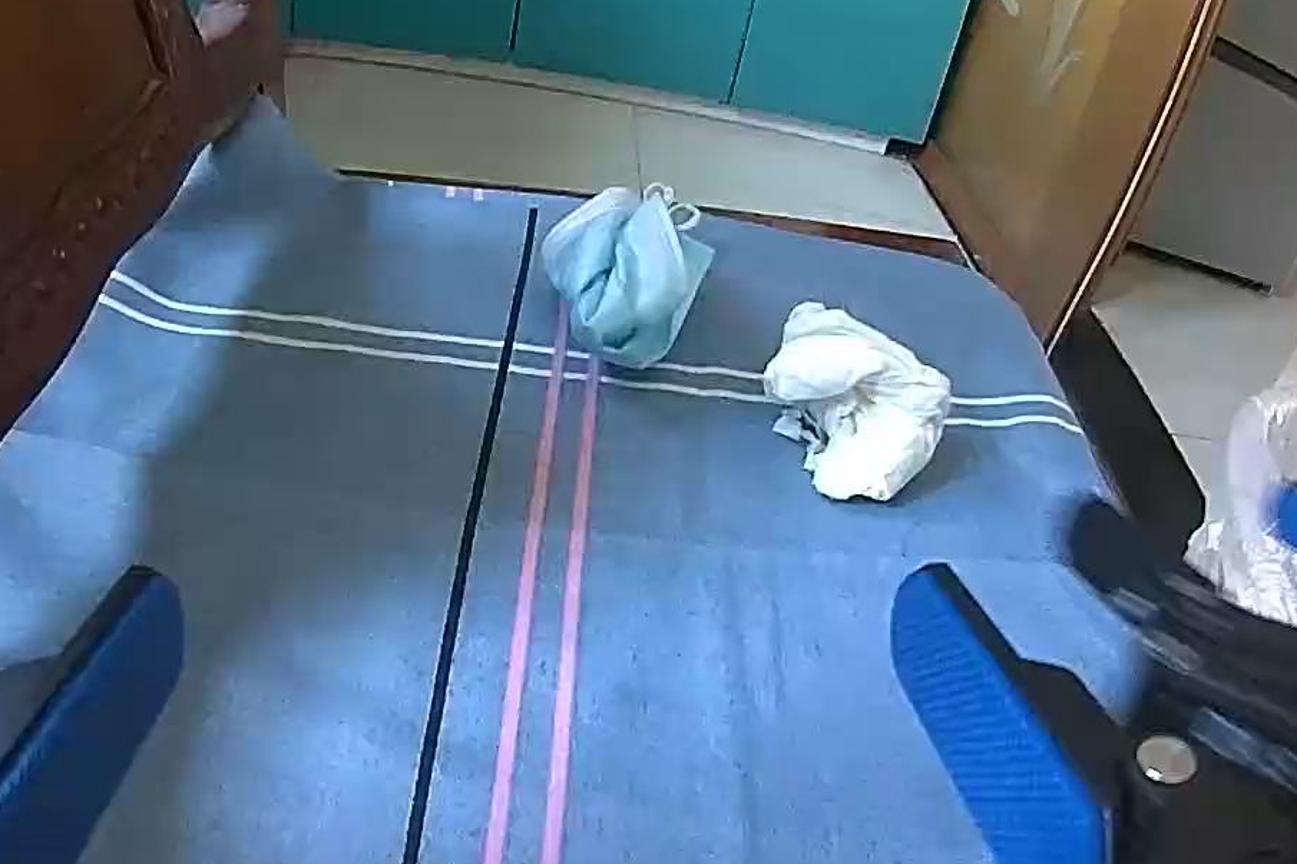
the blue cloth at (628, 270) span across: 5cm
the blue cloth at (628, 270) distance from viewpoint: 32cm
